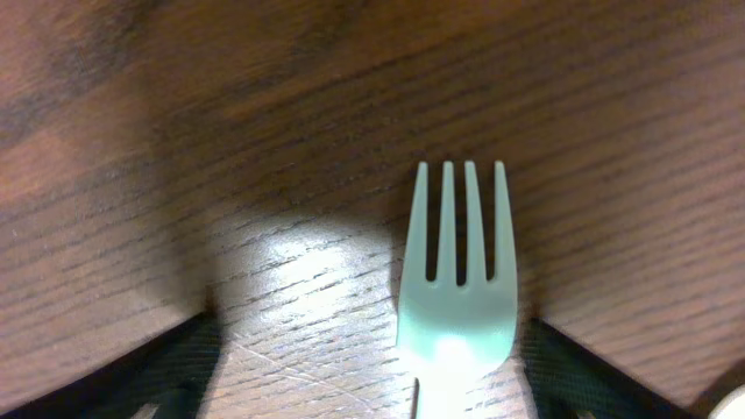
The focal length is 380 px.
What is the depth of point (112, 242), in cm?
8.7
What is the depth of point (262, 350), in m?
0.10
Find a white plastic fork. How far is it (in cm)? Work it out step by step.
Location: (456, 319)
Endpoints: (401, 290), (516, 290)
Size in the image = 516 - 401 = 115 px
Physical size ≈ 2.4 cm
Depth = focal length × physical size / size in the image = 380 × 2.4 / 115 = 7.9 cm
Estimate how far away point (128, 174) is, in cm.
8.0
